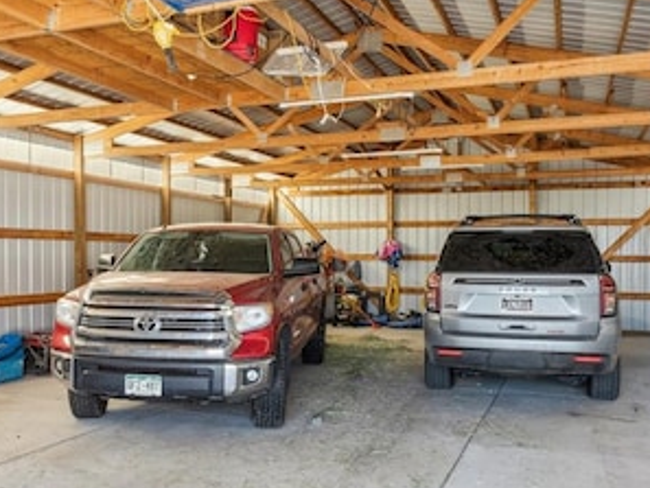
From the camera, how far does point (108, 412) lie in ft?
18.8

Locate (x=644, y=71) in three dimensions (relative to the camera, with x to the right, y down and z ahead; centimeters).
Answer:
(274, -150, 573)

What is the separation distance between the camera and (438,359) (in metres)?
6.23

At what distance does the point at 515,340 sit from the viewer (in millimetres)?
5882

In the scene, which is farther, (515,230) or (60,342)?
(515,230)

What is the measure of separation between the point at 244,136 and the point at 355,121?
306 cm

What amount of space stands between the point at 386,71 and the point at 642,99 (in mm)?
3797

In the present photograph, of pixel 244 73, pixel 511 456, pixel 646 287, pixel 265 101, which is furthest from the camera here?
pixel 646 287

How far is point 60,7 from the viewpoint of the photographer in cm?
438

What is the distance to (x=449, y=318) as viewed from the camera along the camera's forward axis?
20.1ft

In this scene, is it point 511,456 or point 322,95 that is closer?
point 511,456

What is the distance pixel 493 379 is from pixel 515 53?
391 cm

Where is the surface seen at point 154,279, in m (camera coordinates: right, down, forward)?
(-1.47, 0.30, 5.21)

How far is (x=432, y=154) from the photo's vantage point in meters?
10.6

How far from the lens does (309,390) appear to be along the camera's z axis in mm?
6929

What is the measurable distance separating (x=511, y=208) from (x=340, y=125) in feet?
18.0

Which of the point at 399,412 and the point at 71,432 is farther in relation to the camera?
the point at 399,412

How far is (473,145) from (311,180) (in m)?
3.87

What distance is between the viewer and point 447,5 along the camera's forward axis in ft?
23.3

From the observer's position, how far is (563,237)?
6.42 metres

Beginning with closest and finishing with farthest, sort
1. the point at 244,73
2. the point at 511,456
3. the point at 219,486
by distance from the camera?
the point at 219,486, the point at 511,456, the point at 244,73

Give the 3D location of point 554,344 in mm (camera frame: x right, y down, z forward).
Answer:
(2041, 911, 5831)

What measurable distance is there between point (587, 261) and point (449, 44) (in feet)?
10.5
